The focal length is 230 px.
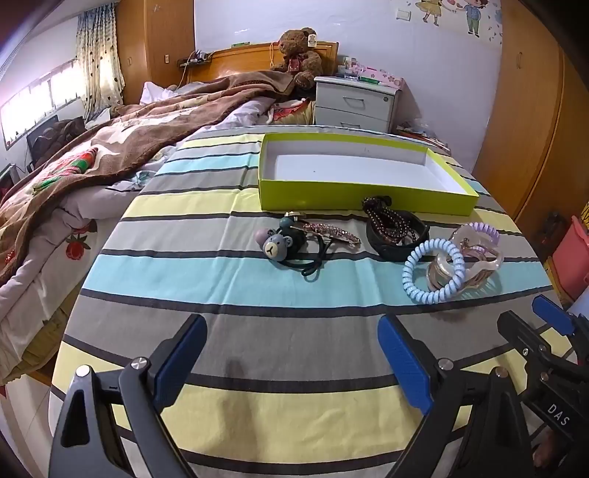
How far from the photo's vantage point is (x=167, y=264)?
173 millimetres

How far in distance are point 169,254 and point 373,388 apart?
0.190 meters

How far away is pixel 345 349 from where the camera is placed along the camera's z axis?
0.130m

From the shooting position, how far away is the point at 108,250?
182 mm

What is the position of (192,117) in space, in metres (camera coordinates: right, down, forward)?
(-0.408, -0.562, 0.752)

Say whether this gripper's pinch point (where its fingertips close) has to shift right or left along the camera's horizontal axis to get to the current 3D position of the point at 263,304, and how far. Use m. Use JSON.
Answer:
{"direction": "left", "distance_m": 0.019}

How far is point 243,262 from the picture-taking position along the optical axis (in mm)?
176

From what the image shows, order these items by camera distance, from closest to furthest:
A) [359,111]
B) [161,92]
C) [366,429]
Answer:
[366,429], [359,111], [161,92]

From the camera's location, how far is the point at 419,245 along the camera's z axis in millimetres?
163

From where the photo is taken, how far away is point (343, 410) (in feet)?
0.339

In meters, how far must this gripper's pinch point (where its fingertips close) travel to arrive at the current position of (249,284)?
0.046

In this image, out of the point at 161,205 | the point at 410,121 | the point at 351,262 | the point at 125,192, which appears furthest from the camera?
the point at 410,121

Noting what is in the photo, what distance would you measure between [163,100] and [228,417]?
165.9 cm

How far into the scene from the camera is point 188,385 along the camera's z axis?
110 millimetres

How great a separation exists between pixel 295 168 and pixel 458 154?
1.460 meters

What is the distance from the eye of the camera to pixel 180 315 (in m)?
0.142

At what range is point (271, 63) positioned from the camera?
1.203 metres

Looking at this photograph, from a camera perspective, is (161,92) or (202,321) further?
(161,92)

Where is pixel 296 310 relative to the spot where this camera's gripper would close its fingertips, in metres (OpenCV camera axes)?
(0.004, 0.004, 0.018)

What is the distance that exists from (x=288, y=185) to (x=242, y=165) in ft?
0.419

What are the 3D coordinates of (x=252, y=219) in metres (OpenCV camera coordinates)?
(-0.037, -0.032, 0.212)

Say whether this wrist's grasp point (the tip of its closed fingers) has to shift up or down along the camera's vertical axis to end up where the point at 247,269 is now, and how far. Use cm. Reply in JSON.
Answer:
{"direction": "up", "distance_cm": 2.2}

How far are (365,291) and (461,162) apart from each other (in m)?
1.569

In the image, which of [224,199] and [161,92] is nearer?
[224,199]

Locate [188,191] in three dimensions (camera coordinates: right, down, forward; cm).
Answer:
(-12.6, -7.5, 24.9)

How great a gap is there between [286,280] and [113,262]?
17.1cm

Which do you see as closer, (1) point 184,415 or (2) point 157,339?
(1) point 184,415
